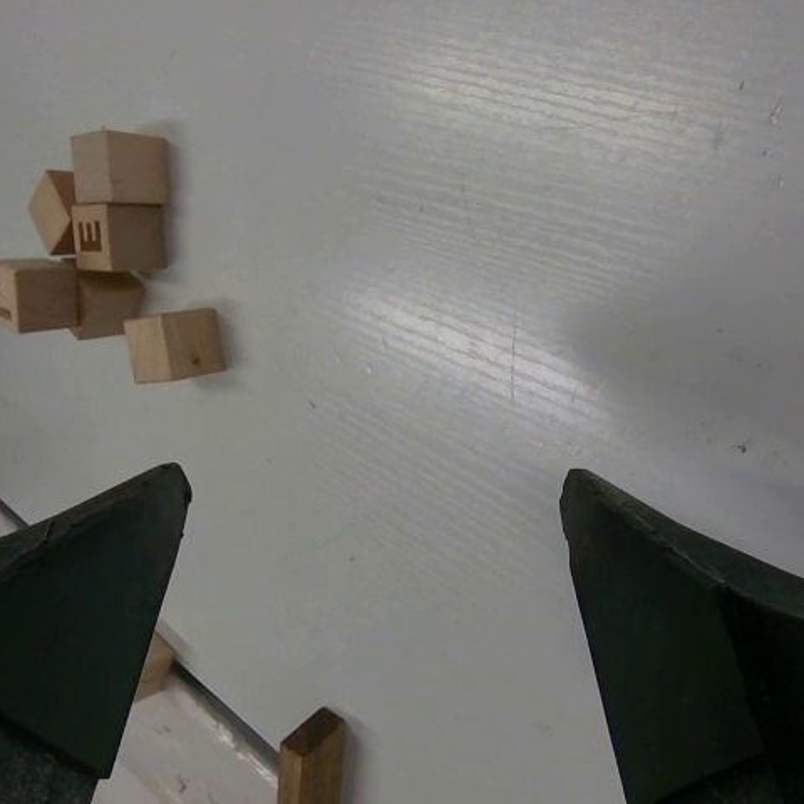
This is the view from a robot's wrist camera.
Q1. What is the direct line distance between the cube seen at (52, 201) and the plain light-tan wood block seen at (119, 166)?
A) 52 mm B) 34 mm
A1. A)

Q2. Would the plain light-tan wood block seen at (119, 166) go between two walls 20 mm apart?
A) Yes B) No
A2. B)

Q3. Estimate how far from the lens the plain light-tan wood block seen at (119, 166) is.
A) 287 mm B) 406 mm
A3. A)

